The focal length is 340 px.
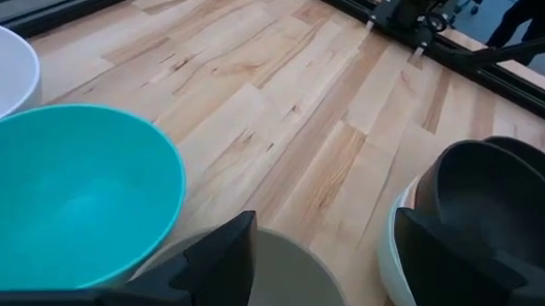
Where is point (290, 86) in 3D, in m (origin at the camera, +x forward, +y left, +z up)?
(0.476, -0.026, 0.094)

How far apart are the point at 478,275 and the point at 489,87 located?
0.68 metres

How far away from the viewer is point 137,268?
0.21 m

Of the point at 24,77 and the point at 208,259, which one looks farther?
the point at 24,77

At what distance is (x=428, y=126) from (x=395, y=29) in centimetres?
23.6

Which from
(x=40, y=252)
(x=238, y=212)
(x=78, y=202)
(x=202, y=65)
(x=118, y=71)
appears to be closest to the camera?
(x=40, y=252)

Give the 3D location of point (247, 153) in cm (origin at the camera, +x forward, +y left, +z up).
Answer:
(38.1, 2.7, -0.1)

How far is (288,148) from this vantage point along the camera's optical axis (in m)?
0.40

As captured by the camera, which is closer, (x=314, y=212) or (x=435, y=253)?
(x=435, y=253)

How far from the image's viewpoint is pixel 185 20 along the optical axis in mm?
517

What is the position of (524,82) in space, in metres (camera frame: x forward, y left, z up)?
(0.616, -0.487, 0.137)

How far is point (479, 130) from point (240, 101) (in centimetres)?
38.6

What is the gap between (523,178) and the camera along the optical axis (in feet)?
0.93

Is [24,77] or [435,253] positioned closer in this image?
[435,253]

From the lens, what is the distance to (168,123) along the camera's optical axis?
0.38 meters

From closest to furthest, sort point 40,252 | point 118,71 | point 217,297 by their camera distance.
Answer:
1. point 217,297
2. point 40,252
3. point 118,71

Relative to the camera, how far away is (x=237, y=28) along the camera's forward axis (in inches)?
21.12

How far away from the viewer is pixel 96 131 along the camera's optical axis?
0.28 metres

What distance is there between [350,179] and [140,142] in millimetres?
231

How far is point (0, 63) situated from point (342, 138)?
361 mm

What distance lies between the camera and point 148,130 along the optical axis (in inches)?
11.01

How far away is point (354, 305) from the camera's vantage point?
0.30 m

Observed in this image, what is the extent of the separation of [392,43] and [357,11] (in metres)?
0.09
